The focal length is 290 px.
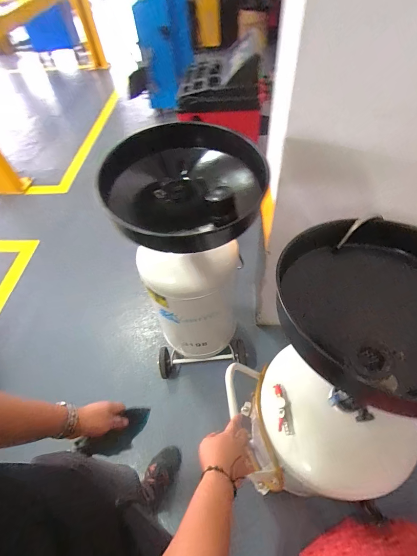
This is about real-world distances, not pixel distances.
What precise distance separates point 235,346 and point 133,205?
90.2 cm

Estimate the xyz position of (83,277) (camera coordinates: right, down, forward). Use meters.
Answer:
(-0.955, -0.006, 2.201)

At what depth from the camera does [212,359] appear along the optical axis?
143.9 cm

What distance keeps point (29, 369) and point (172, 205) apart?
1.418 m

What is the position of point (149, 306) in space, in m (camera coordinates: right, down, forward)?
(-0.350, 0.173, 1.717)

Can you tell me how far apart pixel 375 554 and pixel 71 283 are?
2155 millimetres

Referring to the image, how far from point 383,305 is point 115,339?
4.737 ft

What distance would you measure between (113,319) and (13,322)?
692 mm

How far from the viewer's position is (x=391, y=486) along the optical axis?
2.063ft

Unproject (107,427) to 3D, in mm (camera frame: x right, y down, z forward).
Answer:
(-202, 301, 577)

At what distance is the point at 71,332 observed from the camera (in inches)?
72.53

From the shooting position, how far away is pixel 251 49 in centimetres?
191.0

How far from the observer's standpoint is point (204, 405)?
4.505ft

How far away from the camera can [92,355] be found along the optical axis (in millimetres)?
1685

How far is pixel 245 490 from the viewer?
47.98 inches

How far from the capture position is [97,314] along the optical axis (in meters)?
1.910

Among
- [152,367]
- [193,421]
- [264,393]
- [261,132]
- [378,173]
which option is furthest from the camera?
[261,132]

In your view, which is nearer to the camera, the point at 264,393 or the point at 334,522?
the point at 264,393

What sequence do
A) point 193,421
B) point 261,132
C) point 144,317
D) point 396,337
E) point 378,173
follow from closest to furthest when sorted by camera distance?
point 396,337 < point 378,173 < point 193,421 < point 144,317 < point 261,132

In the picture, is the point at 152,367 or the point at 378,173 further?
the point at 152,367

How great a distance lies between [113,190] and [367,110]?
0.849 meters

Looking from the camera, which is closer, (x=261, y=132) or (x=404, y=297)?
(x=404, y=297)

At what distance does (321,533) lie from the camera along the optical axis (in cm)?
104.7
